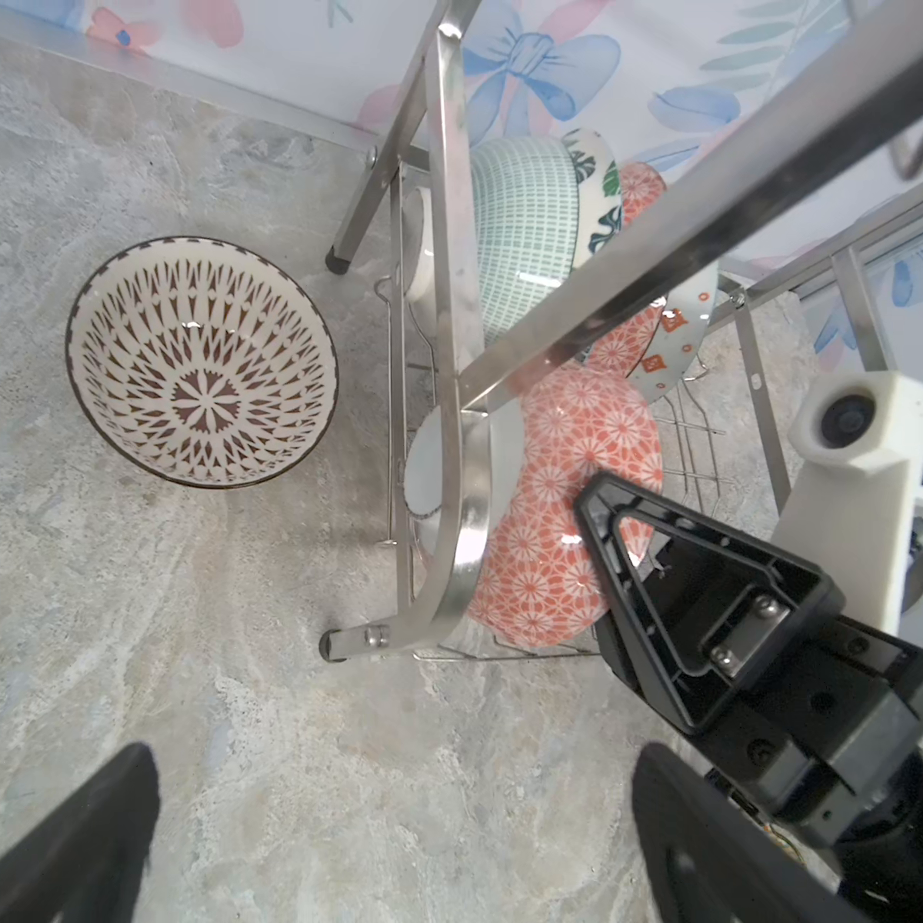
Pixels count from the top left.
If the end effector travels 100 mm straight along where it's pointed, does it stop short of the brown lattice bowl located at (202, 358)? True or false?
True.
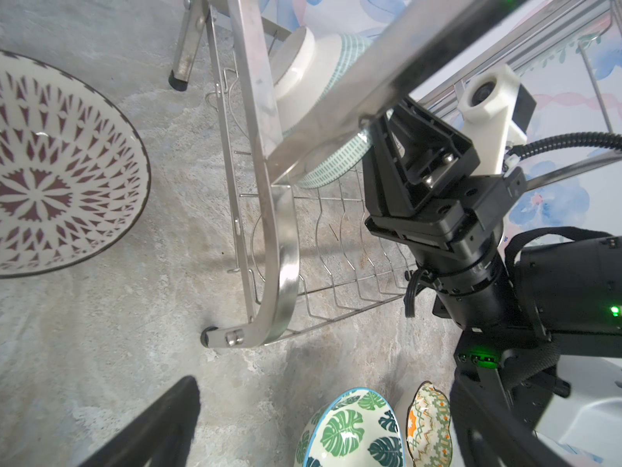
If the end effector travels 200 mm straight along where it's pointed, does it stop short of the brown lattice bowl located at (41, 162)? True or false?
False.
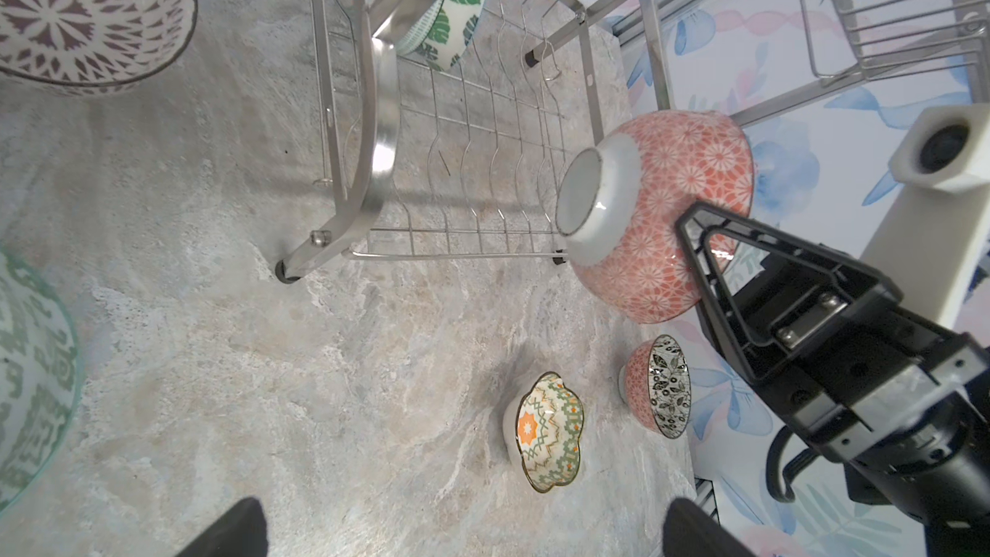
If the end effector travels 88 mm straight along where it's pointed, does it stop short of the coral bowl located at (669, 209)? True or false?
True.
